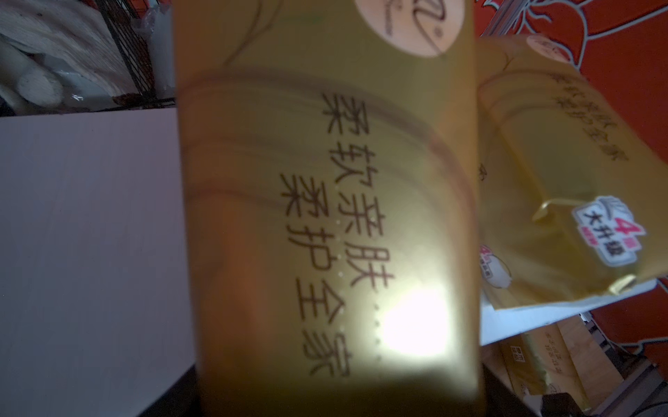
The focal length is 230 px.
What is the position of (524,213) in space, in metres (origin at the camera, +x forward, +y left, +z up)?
(0.117, -0.094, -0.005)

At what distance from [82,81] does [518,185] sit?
33.5 centimetres

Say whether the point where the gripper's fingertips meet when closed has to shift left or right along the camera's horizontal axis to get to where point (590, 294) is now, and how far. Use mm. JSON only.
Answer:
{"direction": "right", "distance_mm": 105}

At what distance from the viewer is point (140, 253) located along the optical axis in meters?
0.132

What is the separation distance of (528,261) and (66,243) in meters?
0.247

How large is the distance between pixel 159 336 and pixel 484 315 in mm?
186

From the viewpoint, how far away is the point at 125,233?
0.442ft

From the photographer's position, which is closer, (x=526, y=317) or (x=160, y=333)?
(x=160, y=333)

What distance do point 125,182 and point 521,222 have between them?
0.754 feet

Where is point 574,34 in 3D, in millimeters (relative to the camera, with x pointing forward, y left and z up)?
(454, -463, 307)

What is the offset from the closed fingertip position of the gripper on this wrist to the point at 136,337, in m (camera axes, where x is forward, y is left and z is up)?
(0.020, 0.100, -0.012)

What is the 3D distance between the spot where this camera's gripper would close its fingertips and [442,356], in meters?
0.049

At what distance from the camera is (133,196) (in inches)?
5.67

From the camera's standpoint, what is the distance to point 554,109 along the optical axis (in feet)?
0.401

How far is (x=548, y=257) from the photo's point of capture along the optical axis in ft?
0.361

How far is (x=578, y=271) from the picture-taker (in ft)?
0.328

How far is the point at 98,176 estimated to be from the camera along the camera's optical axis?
0.481 ft

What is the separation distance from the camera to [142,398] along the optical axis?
0.350 ft

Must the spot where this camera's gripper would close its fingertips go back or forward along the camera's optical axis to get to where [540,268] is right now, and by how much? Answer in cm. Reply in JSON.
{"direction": "forward", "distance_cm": 1.9}

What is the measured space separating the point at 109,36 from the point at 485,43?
0.310 m

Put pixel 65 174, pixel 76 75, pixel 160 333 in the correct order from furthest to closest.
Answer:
1. pixel 76 75
2. pixel 65 174
3. pixel 160 333

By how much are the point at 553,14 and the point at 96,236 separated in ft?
2.505

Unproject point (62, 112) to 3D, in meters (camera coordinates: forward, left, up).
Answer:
(0.209, 0.247, 0.075)

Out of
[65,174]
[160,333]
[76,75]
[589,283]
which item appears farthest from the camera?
[76,75]

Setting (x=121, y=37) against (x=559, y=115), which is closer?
(x=559, y=115)

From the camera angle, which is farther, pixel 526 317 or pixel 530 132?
pixel 526 317

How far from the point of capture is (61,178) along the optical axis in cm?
14.3
